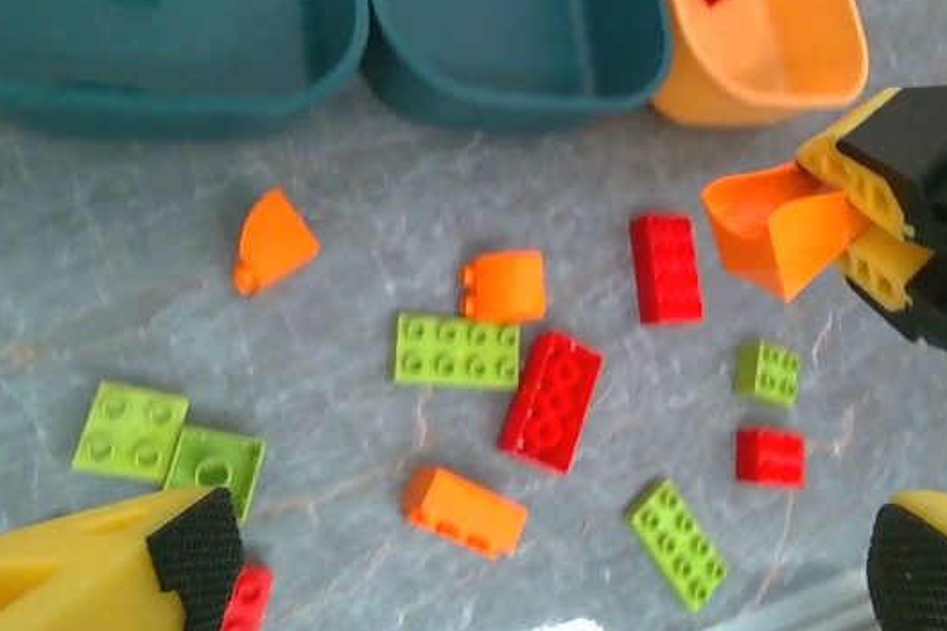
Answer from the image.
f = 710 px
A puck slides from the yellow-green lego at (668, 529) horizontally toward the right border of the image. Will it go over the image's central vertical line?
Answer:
no
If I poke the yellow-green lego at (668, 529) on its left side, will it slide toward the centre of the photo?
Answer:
no
